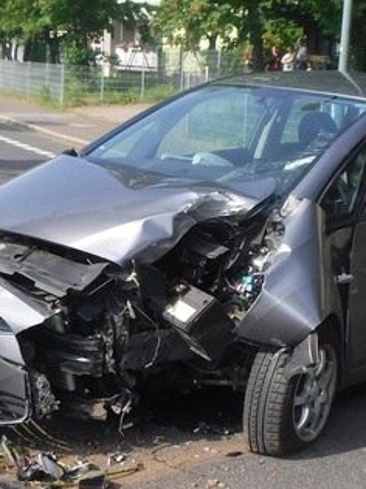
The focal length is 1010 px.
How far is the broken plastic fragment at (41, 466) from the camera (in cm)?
415.2
